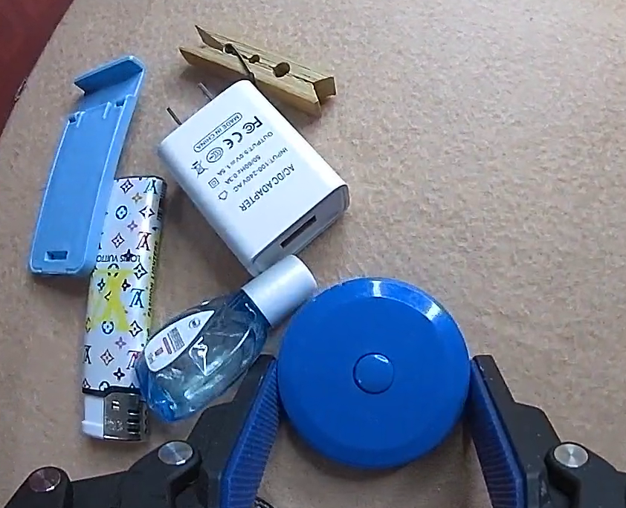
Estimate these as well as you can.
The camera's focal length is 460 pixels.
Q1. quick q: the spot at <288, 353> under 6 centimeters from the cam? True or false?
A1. false

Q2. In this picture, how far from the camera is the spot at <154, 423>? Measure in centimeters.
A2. 12.7 centimeters

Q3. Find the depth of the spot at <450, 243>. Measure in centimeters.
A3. 13.1 centimeters

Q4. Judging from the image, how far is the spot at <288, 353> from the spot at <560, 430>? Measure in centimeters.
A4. 8.2 centimeters

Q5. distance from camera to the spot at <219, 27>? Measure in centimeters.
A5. 16.3 centimeters

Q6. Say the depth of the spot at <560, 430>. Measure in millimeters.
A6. 113 millimeters

